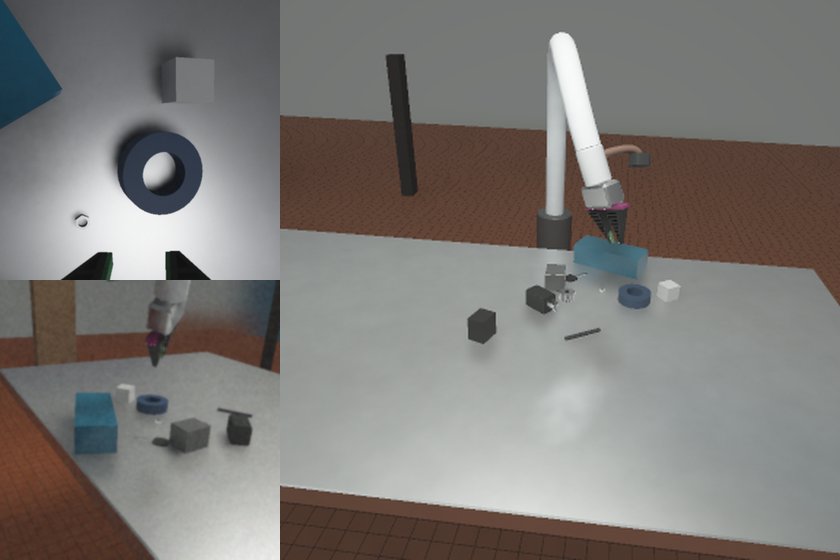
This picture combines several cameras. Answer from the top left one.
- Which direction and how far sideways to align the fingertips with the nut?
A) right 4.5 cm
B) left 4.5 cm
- B
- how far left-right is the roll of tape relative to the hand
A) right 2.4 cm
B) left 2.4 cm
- A
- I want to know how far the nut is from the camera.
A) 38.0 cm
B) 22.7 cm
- B
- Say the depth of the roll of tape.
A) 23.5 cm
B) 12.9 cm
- A
